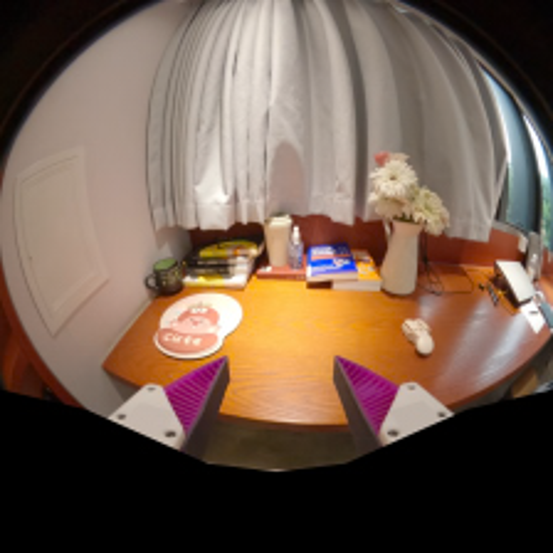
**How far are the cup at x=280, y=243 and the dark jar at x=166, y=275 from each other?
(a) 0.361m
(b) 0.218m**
a

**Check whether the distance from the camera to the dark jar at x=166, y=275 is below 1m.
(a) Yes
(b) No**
a

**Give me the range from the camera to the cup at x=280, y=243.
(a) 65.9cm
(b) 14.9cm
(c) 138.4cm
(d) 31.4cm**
a

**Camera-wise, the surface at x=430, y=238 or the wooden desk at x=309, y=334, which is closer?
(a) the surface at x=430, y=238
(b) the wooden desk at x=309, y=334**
b

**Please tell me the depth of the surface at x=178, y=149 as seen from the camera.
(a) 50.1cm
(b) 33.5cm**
a

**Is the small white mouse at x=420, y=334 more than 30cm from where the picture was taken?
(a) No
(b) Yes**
b

